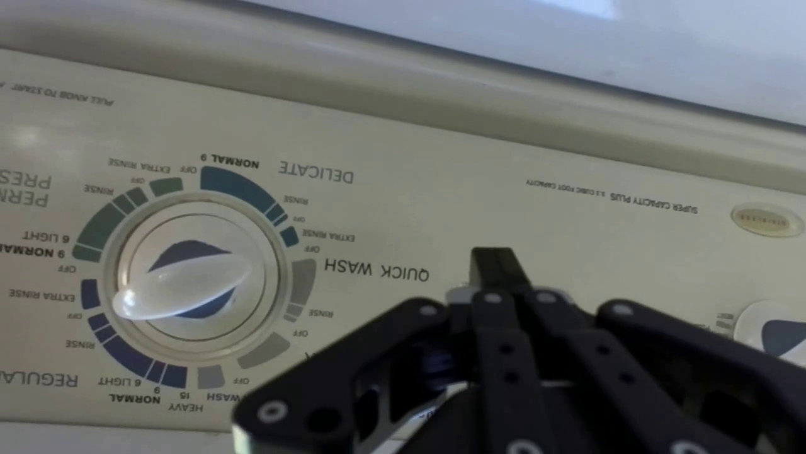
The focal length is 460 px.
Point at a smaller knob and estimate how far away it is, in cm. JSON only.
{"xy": [772, 330], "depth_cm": 23.9}
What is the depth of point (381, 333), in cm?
10.9
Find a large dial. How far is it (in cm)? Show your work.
Location: (195, 277)
Edge pixels: (93, 331), (292, 226)
Apparent span = sqrt((292 - 93)^2 + (331 - 226)^2) = 225 px
Actual span: about 8.9 cm
Depth = focal length * actual span / apparent span = 460 * 8.9 / 225 = 18.2 cm
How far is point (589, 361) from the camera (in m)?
0.09
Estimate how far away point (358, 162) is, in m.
0.21
